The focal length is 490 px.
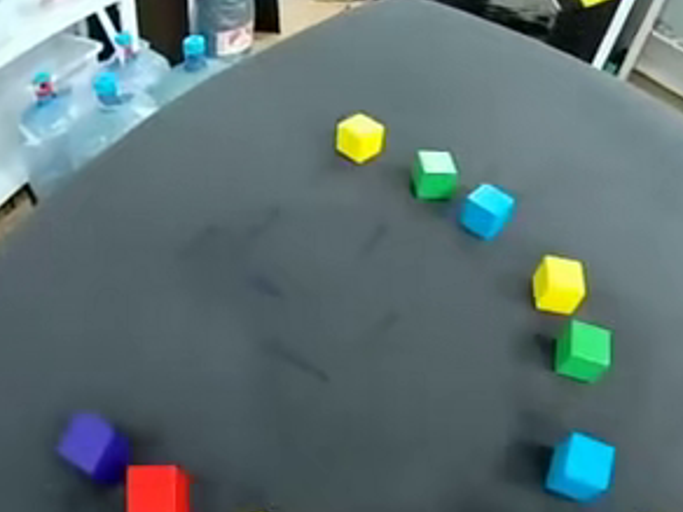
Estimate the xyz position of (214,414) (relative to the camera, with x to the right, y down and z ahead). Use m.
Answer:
(-0.083, 0.095, 0.290)

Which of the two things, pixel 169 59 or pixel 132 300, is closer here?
pixel 132 300

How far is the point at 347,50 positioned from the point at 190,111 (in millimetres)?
230

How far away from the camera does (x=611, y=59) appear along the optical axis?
2.13m

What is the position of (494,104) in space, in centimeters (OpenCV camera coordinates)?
(17.4, -18.8, 55.4)

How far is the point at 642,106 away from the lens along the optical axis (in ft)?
2.04

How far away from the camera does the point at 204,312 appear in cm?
34.0

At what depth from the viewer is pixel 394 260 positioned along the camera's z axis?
0.38 m

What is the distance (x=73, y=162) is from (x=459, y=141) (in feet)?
3.52

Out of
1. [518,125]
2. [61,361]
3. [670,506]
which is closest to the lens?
[670,506]

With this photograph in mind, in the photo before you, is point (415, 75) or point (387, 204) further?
point (415, 75)

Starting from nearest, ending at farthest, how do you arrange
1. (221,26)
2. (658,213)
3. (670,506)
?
(670,506), (658,213), (221,26)

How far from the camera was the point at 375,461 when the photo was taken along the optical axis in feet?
0.90

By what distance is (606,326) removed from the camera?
348 mm

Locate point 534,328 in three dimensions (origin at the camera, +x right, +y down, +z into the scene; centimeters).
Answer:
(14.3, 5.2, 34.2)

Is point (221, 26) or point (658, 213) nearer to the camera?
point (658, 213)

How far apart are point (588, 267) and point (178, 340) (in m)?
0.34

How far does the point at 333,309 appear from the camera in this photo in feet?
1.14

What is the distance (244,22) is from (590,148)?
72.83 inches

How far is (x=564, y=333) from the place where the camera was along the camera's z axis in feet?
1.05

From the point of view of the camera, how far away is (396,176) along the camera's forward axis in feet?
1.47

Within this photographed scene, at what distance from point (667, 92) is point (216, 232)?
9.340ft

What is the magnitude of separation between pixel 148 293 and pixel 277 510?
185mm
